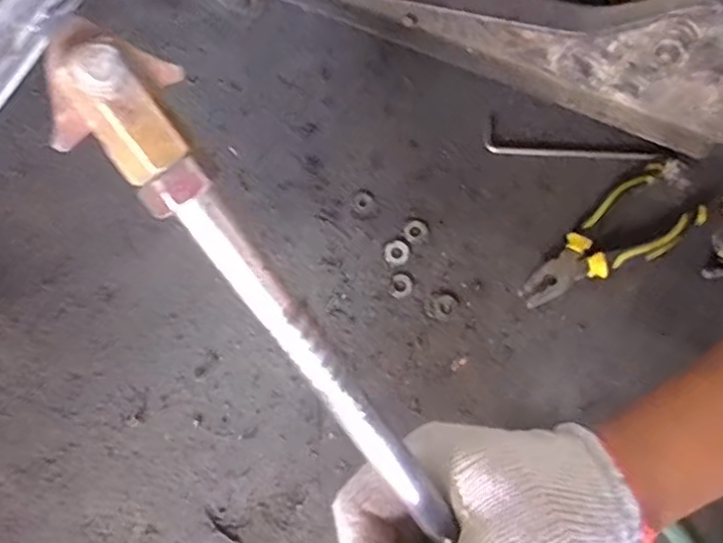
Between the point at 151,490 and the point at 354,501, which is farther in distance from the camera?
the point at 151,490

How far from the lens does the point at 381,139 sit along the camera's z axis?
2.211 ft

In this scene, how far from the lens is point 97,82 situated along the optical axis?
178mm

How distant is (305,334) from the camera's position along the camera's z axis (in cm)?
22.4

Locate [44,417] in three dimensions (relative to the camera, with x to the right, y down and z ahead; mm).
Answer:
(-297, 137, 583)

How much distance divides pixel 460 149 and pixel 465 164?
0.02 meters

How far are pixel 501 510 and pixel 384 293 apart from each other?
0.38 metres

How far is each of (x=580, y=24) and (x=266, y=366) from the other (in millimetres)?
413

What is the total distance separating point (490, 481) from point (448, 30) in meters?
0.55

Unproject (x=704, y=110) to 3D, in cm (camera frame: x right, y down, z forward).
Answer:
(31.6, -14.9, 60.6)

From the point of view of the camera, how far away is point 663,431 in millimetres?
288

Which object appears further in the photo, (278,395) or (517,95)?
(517,95)

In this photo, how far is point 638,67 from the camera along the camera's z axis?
0.60 metres

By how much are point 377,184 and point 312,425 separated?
0.25 meters

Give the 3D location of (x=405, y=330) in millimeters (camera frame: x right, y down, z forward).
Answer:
(42, 56, 607)

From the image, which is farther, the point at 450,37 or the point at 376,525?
the point at 450,37

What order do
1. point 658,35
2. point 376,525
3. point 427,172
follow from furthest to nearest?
point 427,172 > point 658,35 > point 376,525

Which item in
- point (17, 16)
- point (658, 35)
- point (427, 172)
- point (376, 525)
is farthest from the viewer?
point (427, 172)

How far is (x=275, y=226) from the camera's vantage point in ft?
2.09

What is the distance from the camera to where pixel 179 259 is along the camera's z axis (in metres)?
0.62

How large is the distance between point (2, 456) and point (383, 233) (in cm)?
41.4

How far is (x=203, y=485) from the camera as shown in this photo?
566 mm

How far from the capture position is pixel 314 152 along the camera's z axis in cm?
67.0
